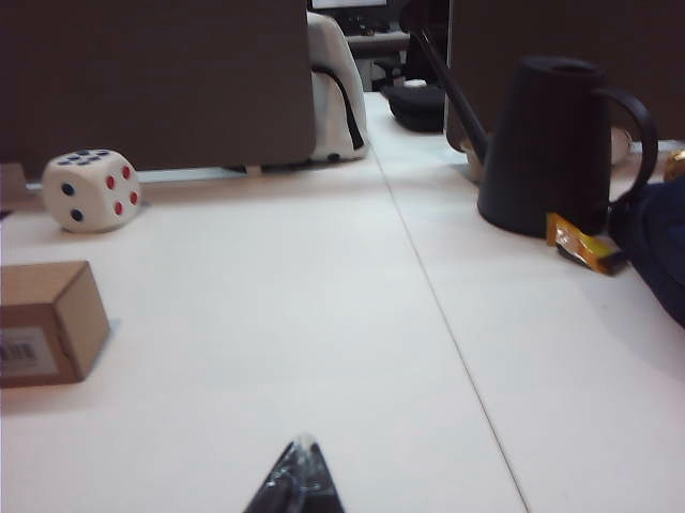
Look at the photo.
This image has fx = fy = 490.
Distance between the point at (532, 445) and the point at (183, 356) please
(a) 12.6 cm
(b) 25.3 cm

(b)

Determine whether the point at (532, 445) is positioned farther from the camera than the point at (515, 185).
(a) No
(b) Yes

(a)

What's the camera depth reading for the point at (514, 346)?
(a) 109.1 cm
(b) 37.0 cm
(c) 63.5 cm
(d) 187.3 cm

(b)

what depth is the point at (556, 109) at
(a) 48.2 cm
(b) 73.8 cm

(a)

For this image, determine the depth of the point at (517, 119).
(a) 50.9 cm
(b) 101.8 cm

(a)

